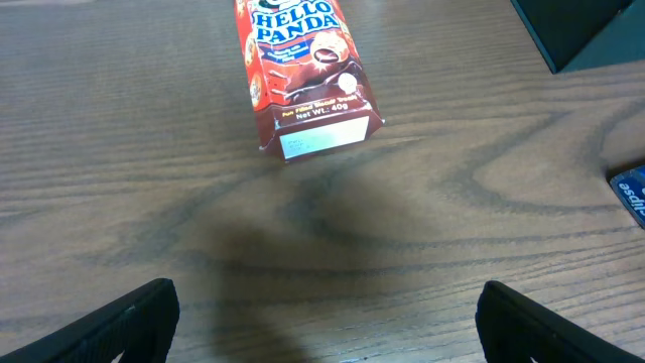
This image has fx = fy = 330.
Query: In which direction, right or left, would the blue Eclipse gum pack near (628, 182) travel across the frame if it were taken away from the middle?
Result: right
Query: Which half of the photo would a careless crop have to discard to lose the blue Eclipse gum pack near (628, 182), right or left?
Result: right
